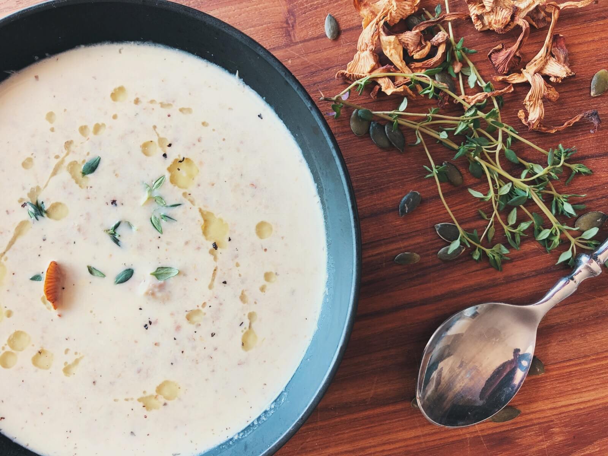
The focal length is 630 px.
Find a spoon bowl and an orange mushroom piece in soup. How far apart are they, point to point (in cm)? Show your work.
Spoon bowl: at (476, 363), depth ≈ 27.2 cm
Orange mushroom piece in soup: at (53, 284), depth ≈ 24.7 cm
Offset across the image ≈ 17.6 cm
Depth offset = 27.2 - 24.7 = 2.5 cm
Straight-line distance = √(offset across the image² + depth offset²) = √(17.6² + 2.5²) = 17.8 cm
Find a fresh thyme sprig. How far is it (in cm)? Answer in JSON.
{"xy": [159, 203], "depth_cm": 25.0}
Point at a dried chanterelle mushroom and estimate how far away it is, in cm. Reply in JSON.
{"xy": [554, 70], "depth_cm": 26.7}
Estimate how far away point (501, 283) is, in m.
0.273
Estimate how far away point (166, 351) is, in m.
0.251
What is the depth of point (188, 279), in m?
0.251
